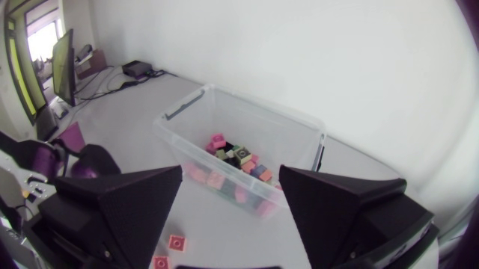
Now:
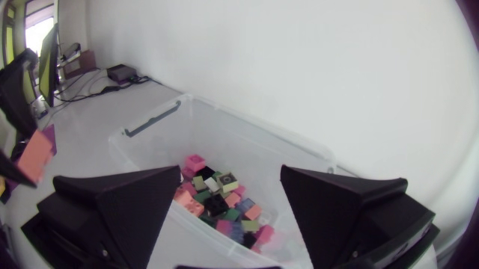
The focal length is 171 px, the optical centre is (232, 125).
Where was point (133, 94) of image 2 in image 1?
[152, 87]
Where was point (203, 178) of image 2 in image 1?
[225, 151]
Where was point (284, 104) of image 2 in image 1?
[288, 89]
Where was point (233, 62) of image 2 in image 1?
[242, 54]
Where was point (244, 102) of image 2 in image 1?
[254, 88]
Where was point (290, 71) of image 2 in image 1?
[291, 60]
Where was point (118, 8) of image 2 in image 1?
[126, 9]
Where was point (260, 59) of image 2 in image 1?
[266, 51]
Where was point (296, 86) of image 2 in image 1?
[297, 73]
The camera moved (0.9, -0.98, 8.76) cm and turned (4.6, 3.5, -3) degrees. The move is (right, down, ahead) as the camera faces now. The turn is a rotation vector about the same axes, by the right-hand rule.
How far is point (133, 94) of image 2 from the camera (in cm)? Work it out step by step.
Same point in image 1: (152, 87)
Lens distortion: too large to triangulate
Depth by eye ≈ 65.9 cm
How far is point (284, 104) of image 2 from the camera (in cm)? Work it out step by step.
Same point in image 1: (288, 89)
Lens distortion: small
Without the rotation = (288, 89) rotated by (-4.6, -3.5, 3) degrees = (277, 106)
Parallax in x = 277 - 284 = -7 px, too small to triangulate
Depth by eye ≈ 47.6 cm
